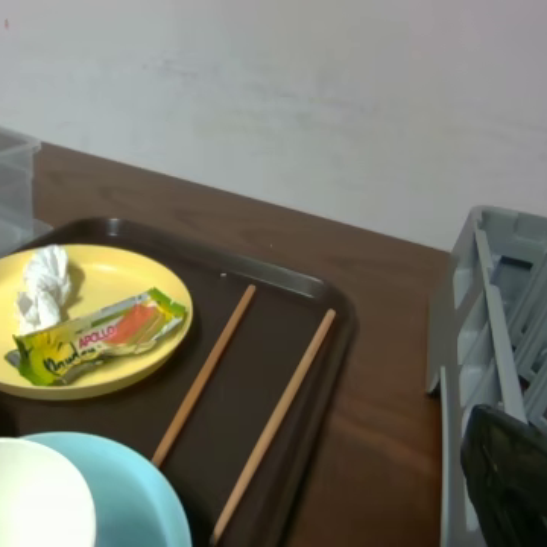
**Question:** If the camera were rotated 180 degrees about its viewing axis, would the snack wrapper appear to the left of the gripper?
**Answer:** No.

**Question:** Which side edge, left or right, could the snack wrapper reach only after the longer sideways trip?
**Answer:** Right.

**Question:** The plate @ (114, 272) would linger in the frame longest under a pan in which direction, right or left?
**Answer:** Left.

